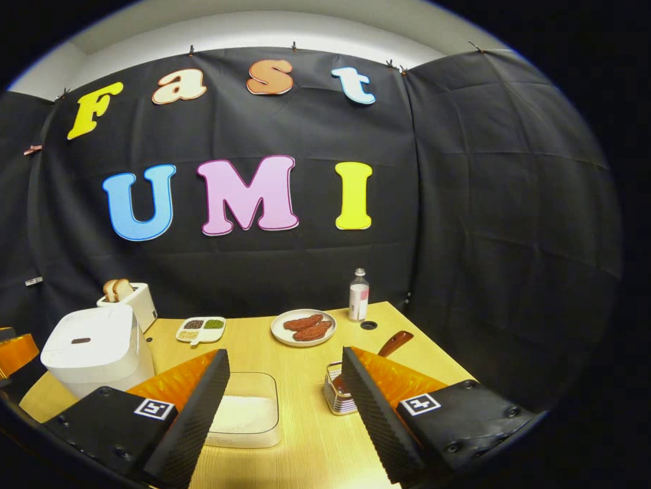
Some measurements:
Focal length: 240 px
Of pixel 99,211 and the holder at 336,396, nearest the camera position is the holder at 336,396.
As for pixel 329,199 and pixel 127,348, the farther away is pixel 329,199.
The distance from pixel 319,94 to pixel 329,199 is 56.3 cm.
Pixel 256,253 is at a depth of 83.2 cm.
